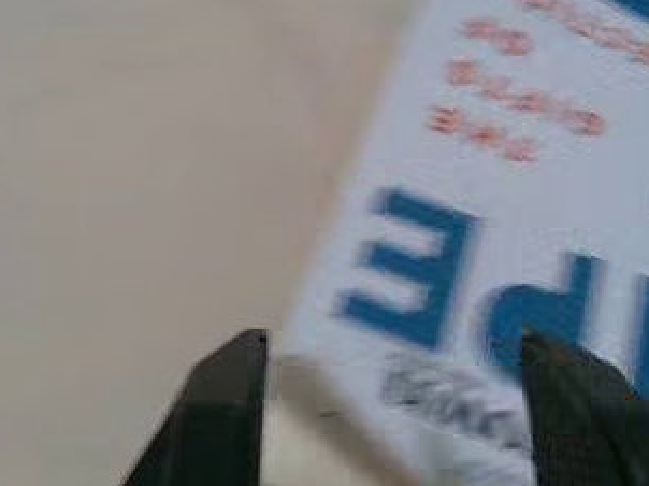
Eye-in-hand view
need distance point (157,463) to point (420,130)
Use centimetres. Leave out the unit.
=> 15
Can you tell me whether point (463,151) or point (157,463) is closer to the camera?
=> point (157,463)
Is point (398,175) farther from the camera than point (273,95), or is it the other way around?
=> point (273,95)
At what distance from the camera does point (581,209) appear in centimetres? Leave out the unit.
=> 21
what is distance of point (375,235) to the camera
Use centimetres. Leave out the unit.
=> 20
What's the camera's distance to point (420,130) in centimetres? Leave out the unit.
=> 22
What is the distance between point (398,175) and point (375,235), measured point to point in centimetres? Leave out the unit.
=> 2
